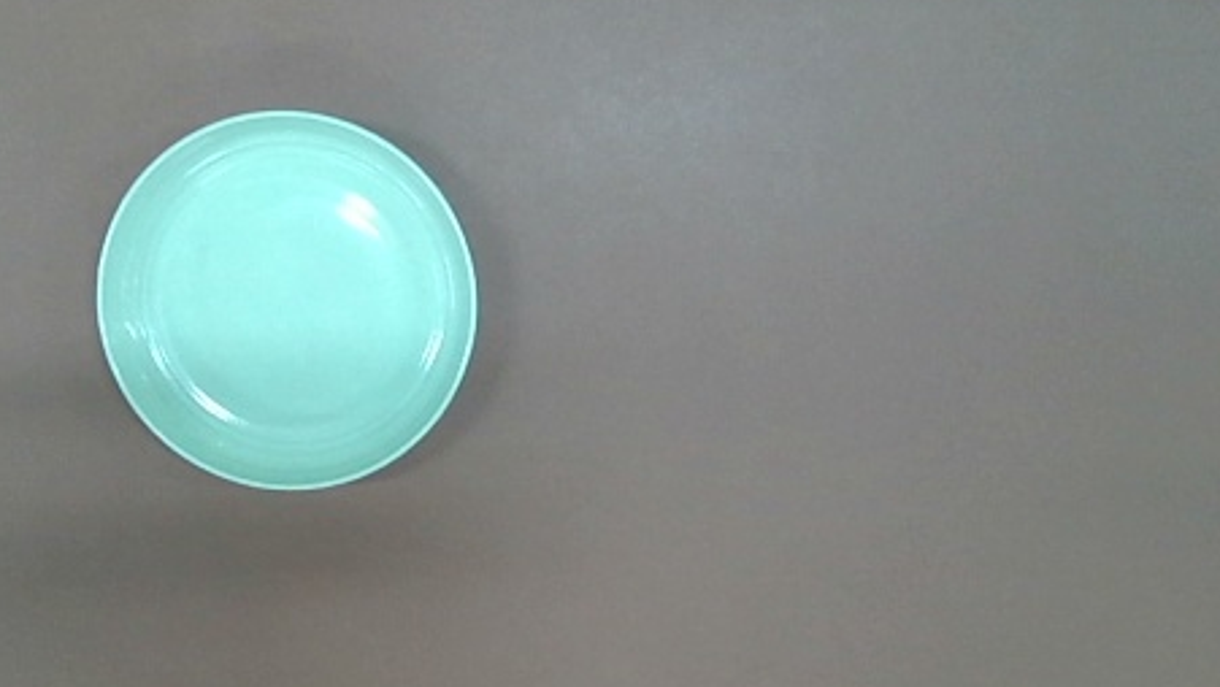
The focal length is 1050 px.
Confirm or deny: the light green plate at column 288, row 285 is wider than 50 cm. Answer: no
